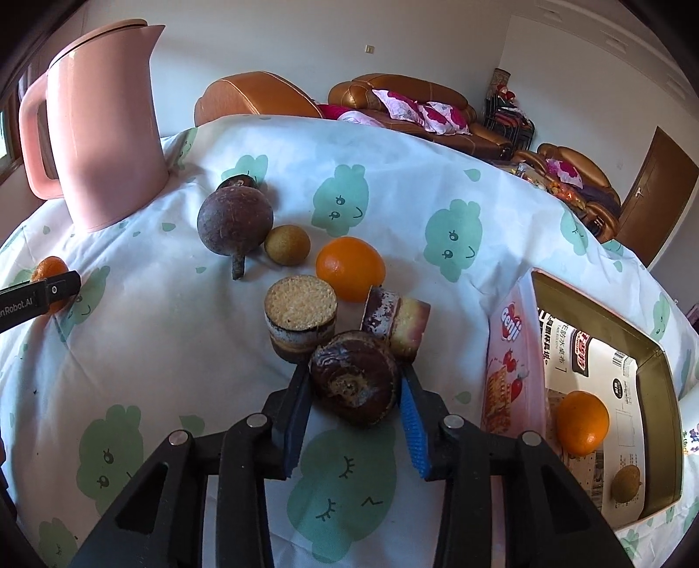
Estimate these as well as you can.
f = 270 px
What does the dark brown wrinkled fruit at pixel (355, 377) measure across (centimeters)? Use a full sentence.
The real width of the dark brown wrinkled fruit at pixel (355, 377) is roughly 3.5 cm.

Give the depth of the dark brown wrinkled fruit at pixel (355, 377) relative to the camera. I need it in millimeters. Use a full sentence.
Measured from the camera, the dark brown wrinkled fruit at pixel (355, 377) is 101 mm away.

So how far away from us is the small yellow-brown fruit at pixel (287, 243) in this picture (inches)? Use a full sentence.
The distance between the lens and the small yellow-brown fruit at pixel (287, 243) is 6.2 in.

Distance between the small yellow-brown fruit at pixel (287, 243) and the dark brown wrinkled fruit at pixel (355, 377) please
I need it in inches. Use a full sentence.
The small yellow-brown fruit at pixel (287, 243) and the dark brown wrinkled fruit at pixel (355, 377) are 3.8 in apart.

